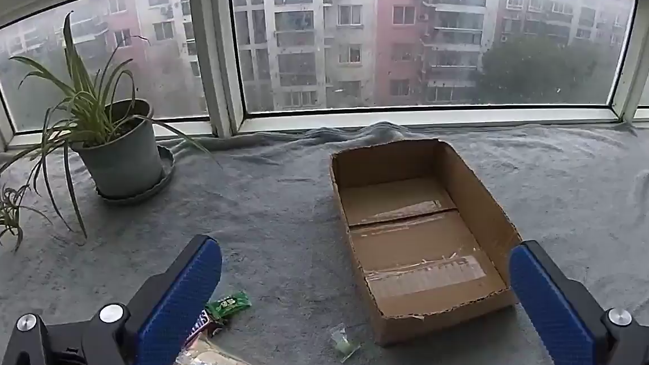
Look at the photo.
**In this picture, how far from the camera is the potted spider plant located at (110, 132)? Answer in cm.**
Approximately 43.5 centimetres.

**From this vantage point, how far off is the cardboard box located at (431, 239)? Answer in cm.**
I'd say 42.0 centimetres.

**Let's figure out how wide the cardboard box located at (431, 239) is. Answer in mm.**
I'd say 188 millimetres.

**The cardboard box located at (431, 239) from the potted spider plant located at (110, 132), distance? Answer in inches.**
Close to 19.4 inches.

